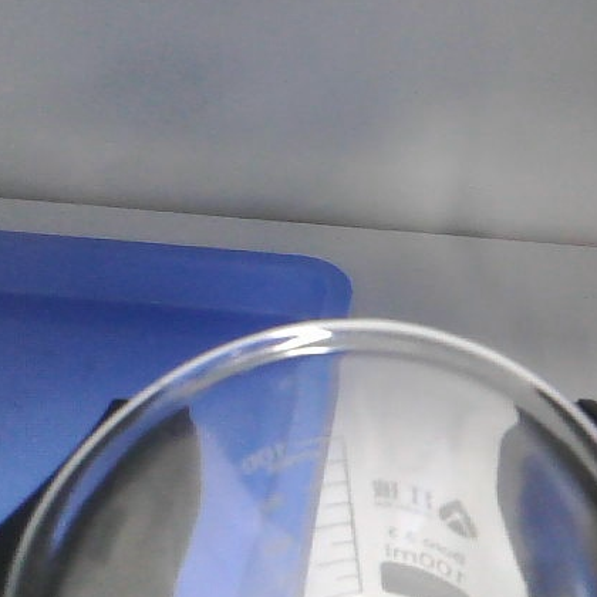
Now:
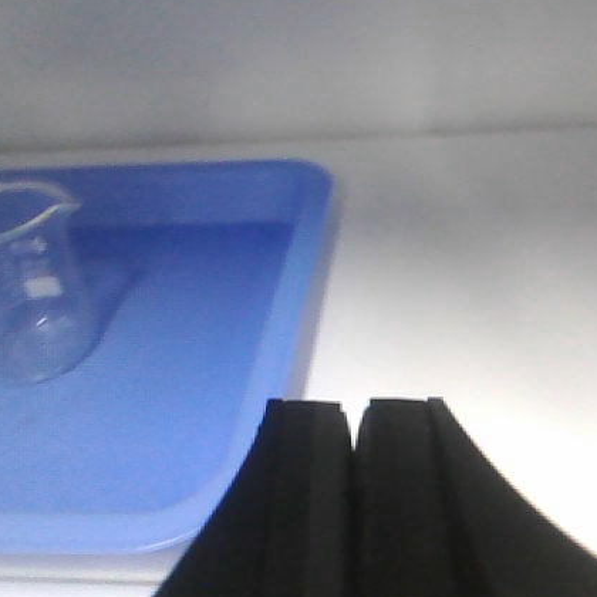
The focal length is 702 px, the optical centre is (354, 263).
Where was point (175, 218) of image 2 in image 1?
[185, 302]
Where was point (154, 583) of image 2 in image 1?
out of view
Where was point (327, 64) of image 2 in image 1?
[352, 155]
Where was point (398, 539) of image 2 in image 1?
on the gripper
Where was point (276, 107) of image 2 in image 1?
[295, 188]
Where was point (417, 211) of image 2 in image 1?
[430, 323]
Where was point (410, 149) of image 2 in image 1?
[425, 249]
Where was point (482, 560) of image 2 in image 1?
on the gripper
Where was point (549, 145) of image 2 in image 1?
[563, 263]
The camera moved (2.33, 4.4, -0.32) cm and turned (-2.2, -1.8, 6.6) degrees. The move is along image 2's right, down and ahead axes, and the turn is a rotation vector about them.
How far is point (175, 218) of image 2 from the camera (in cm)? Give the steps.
Same point in image 1: (185, 302)
Lens distortion: small
Corrected for the turn = (185, 302) rotated by (2.2, 1.8, -6.6) degrees = (212, 293)
Shift in y = 293 − 218 = 75 px
Pixels from centre = 293 − 263 = 30 px
Depth = (focal length × move down − pixels from centre × move ahead) / shift = (702 × 4.4 − 30 × (-0.32)) / 75 = (3088.8 − (-9.6)) / 75 = 3098.4 / 75 = 41.3 cm
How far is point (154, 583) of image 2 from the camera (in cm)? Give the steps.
Same point in image 1: out of view, so can't triangulate
Estimated depth ≈ 22.6 cm
